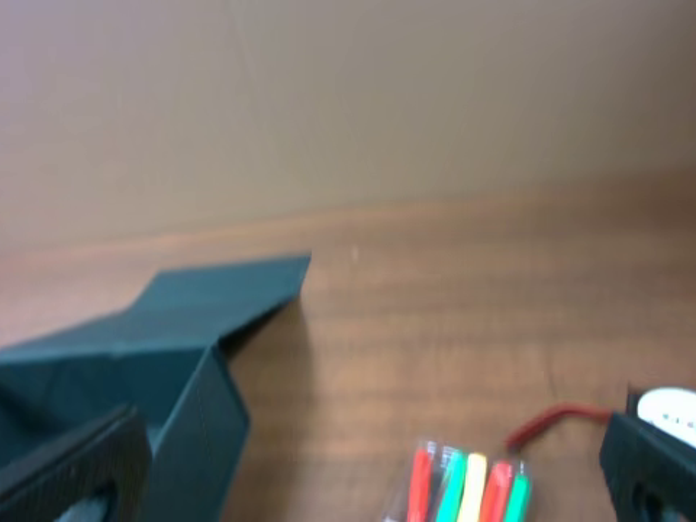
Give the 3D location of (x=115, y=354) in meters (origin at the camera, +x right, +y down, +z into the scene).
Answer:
(-0.161, 0.065, 0.336)

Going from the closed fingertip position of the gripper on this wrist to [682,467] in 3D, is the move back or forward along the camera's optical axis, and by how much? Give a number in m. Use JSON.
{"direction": "back", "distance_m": 0.026}

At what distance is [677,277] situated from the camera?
0.391 metres

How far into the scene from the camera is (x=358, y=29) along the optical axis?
523mm

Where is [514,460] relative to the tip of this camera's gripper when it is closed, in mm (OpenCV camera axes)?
(98, 89, 191)

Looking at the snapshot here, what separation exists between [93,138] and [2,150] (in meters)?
0.140

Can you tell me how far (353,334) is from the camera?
0.421m

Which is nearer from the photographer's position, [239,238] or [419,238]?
[419,238]

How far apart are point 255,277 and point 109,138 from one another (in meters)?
0.294

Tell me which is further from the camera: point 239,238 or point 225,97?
point 239,238

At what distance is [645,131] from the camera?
1.767ft

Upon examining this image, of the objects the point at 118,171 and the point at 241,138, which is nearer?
the point at 241,138

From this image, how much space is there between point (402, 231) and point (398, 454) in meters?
0.304

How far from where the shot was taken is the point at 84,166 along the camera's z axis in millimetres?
666

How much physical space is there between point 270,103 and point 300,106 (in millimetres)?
38

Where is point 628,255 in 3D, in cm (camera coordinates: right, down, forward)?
(26.8, -0.5, 43.1)

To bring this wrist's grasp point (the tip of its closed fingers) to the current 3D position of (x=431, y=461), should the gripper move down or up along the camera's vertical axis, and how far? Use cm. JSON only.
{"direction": "down", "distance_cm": 8.8}

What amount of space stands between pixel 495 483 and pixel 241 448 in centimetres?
17.7

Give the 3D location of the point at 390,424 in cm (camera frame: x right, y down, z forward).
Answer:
(3.1, 11.5, 33.0)

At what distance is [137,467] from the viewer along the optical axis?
0.094 m

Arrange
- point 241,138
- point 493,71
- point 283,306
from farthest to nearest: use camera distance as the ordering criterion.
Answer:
1. point 241,138
2. point 493,71
3. point 283,306

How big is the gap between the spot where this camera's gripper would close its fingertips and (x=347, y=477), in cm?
23.2

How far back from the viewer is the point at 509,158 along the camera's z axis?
579mm

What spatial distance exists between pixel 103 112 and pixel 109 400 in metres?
0.416

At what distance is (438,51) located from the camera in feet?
1.718

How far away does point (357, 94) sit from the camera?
563 mm

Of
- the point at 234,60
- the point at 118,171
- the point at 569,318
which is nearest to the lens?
the point at 569,318
